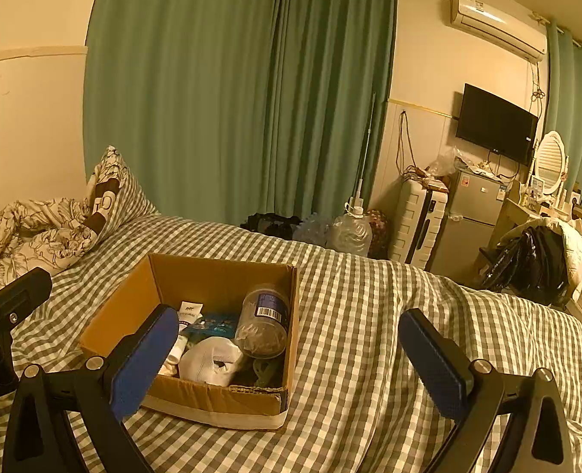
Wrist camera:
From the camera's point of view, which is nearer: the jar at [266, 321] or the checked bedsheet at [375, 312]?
The jar

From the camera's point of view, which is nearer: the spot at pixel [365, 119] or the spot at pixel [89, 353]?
The spot at pixel [89, 353]

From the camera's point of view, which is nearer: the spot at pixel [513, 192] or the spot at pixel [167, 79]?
The spot at pixel [167, 79]

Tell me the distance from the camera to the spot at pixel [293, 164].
2.14 m

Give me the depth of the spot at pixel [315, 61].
1.77 m

